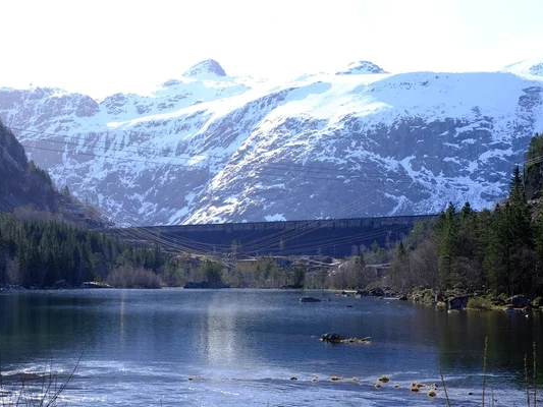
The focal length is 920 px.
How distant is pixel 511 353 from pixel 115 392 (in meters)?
32.8

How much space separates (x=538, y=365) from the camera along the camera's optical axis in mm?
64177

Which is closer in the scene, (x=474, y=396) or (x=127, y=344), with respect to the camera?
(x=474, y=396)

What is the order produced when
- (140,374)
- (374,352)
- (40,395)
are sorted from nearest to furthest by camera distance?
(40,395)
(140,374)
(374,352)

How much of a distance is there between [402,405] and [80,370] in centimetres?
2343

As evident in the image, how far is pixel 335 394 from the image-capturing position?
175 ft

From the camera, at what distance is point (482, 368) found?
64153 millimetres

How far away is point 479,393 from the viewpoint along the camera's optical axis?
54482mm

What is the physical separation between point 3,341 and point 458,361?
125ft

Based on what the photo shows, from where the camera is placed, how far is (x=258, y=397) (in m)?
52.7

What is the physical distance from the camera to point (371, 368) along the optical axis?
64012 millimetres

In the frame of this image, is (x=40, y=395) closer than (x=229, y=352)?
Yes

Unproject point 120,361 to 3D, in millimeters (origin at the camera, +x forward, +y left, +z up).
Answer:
(67684, 11099, -11661)

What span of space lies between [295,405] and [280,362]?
18.0 meters

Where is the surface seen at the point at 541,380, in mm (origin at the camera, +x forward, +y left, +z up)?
(58731, -17196, -11258)

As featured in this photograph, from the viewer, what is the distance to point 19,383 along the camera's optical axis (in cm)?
5516

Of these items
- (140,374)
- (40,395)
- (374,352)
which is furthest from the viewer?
(374,352)

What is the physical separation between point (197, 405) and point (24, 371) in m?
15.2

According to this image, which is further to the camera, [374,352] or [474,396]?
[374,352]

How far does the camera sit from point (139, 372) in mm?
61916

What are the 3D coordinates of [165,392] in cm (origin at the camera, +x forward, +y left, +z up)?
(5409, 623, -1111)

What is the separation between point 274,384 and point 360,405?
9.16 metres

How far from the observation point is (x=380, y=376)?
59888mm
